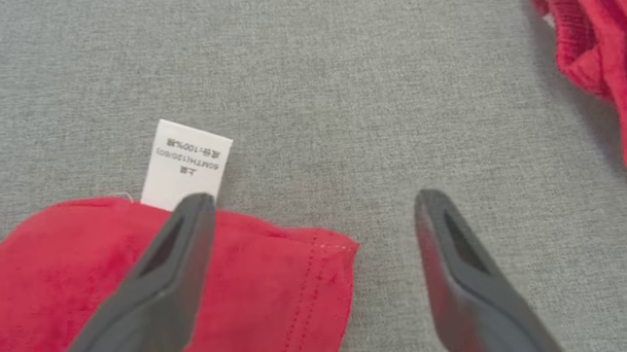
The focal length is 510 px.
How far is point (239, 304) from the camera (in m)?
0.171
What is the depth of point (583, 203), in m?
0.203
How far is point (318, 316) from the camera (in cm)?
17.4
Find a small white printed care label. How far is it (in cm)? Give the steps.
Position in the image: (190, 152)
Opposite edges: (150, 160), (221, 180)
Size in pixels = sqrt((221 - 150)**2 + (180 - 160)**2) = 74 px
True size ~ 2.5 cm
Depth = focal length * true size / size in pixels = 510 * 2.5 / 74 = 17.2 cm
